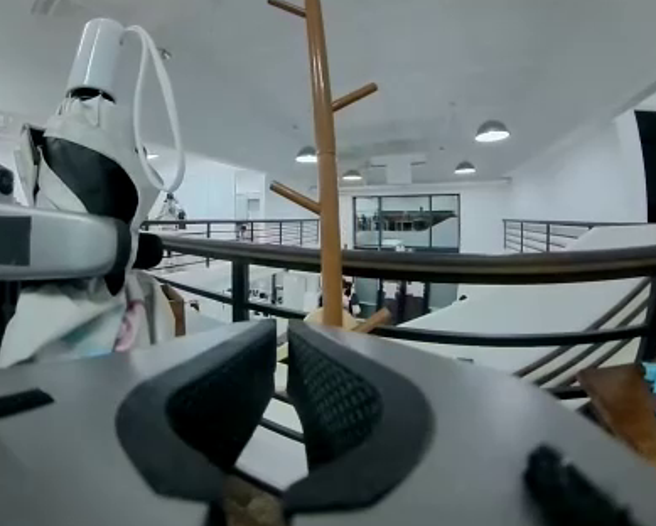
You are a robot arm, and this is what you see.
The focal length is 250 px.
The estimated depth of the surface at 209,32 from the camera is 206cm.
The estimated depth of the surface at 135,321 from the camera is 11cm.
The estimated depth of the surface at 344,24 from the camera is 220cm.
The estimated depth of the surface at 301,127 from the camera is 476cm.
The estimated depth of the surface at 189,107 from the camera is 316cm.
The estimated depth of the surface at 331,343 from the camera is 9cm.
